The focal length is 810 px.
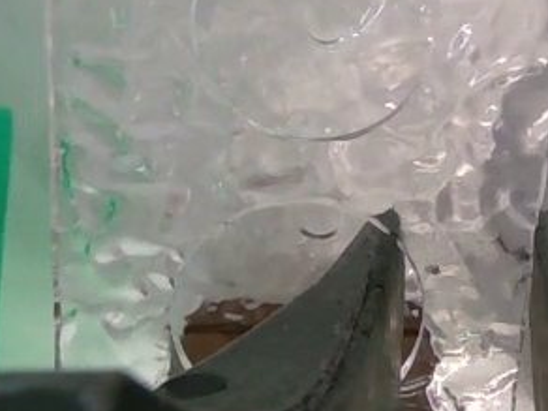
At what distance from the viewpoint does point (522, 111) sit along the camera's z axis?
0.391 feet

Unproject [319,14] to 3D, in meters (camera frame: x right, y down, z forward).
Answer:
(0.006, -0.026, 0.110)

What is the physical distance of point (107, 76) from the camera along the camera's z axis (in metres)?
0.115

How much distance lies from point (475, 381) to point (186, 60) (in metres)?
0.070

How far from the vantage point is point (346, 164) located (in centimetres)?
11.7

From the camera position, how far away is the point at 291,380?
7.7 centimetres

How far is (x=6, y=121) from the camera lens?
0.175m

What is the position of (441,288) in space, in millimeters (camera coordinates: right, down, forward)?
(27, 14, 131)

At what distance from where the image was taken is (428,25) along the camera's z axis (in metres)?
0.113

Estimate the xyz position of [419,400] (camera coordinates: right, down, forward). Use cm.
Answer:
(2.5, 3.3, 13.8)

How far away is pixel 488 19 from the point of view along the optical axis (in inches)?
4.49

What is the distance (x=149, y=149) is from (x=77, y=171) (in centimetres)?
1.1

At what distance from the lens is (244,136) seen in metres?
0.114

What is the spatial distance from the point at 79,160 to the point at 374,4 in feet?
0.149

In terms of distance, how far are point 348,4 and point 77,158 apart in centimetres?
4.2

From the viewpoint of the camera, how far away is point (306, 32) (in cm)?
11.0

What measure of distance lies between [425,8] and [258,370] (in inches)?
2.27
